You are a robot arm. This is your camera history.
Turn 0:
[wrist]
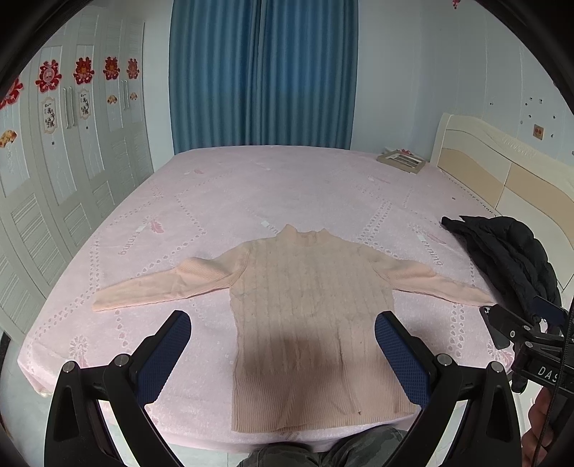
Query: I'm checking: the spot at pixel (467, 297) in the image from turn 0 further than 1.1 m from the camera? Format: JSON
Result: {"answer": false}
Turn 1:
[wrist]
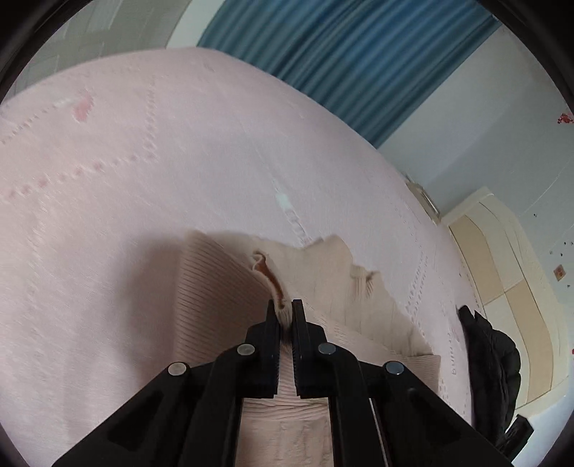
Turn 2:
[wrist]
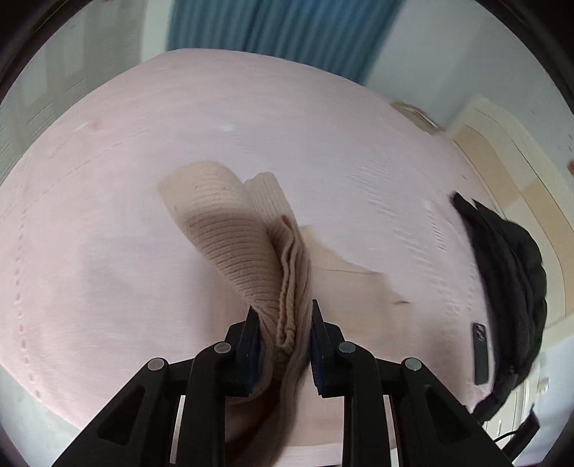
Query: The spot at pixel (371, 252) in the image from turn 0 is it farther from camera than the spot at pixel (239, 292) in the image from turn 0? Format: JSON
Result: {"answer": true}
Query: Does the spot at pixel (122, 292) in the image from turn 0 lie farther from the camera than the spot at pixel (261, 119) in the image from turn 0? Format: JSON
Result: {"answer": false}
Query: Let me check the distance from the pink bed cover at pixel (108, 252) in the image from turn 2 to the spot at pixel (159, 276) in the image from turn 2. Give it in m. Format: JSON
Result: {"answer_m": 0.096}
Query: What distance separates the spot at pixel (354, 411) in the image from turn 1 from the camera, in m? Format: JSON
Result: {"answer_m": 0.045}
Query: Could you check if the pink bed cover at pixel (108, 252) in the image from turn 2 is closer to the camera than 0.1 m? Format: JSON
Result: {"answer": false}
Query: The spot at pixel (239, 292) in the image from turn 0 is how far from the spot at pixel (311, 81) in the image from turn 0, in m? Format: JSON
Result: {"answer_m": 2.153}
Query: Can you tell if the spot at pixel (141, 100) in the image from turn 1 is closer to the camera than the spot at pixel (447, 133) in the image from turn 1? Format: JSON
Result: {"answer": true}
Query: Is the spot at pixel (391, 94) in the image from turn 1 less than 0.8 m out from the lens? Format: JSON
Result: {"answer": false}
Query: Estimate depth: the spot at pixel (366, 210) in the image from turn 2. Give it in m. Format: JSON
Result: {"answer_m": 0.414}
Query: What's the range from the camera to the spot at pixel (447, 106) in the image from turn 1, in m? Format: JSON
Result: {"answer_m": 1.310}
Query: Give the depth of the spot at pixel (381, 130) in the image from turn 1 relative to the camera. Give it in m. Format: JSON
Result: {"answer_m": 1.638}
